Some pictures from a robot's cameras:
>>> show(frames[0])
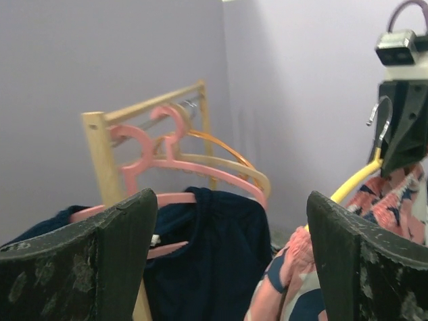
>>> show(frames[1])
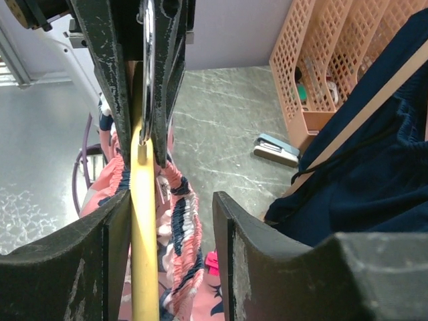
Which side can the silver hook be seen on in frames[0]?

right

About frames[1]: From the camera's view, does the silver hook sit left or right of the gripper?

left

